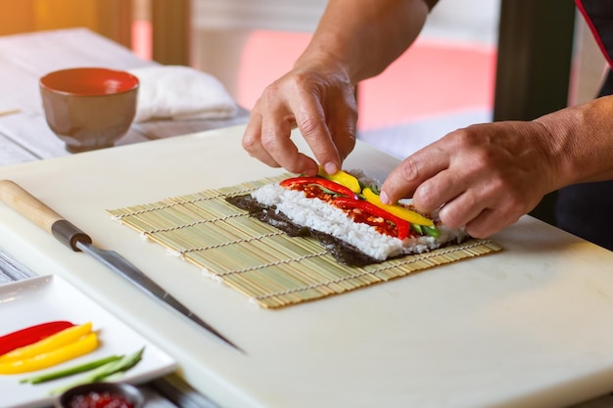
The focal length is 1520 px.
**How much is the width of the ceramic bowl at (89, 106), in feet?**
0.3 feet, roughly.

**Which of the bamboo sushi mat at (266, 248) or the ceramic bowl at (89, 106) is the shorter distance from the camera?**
That would be the bamboo sushi mat.

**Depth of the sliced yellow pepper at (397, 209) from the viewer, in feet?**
4.4 feet.

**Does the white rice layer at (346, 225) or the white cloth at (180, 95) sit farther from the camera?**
The white cloth lies farther out.

